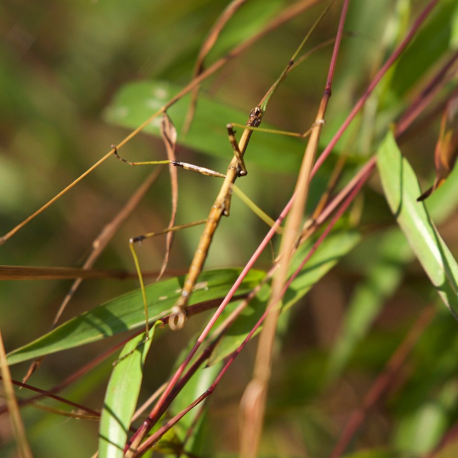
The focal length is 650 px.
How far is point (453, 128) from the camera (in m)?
0.212
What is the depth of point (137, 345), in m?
0.191
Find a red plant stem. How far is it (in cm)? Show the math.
Location: (206, 330)
Edge pixels: (126, 449), (292, 197)
Apparent span = sqrt((292 - 126)**2 + (449 - 197)**2) = 302 px
Real span ~ 8.3 cm
Depth = focal length * real span / apparent span = 650 * 8.3 / 302 = 17.9 cm
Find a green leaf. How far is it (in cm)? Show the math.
Location: (132, 312)
Edge pixels: (8, 356), (262, 272)
Apparent span = sqrt((262 - 8)**2 + (356 - 272)**2) = 268 px
Real span ~ 8.2 cm
Depth = focal length * real span / apparent span = 650 * 8.2 / 268 = 19.9 cm
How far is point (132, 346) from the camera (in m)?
0.193
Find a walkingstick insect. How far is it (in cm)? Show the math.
Location: (221, 196)
Edge pixels: (146, 334), (327, 8)
Apparent span = sqrt((327 - 146)**2 + (334 - 8)**2) = 373 px
Real span ~ 11.9 cm
Depth = focal length * real span / apparent span = 650 * 11.9 / 373 = 20.7 cm
